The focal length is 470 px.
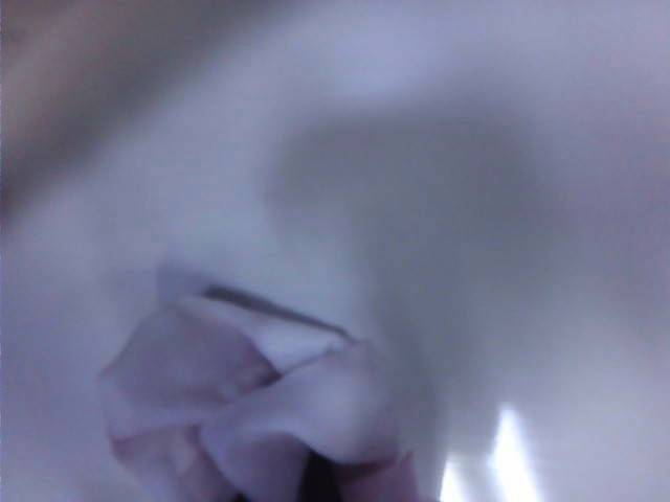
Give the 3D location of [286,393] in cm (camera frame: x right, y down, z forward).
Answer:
(-1.3, 3.3, 11.0)

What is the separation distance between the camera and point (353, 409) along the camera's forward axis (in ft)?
0.352

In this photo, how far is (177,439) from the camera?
11.4 centimetres

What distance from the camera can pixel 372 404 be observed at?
10.9cm

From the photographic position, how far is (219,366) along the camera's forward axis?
116mm

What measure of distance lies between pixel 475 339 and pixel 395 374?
0.021 m

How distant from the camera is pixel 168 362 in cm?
11.9

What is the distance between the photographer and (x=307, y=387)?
4.32 inches

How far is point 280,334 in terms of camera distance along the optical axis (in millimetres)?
117

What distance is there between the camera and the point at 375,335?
0.113 m

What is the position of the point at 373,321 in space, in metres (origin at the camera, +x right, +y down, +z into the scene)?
(0.007, 0.017, 0.113)

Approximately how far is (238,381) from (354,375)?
28 mm
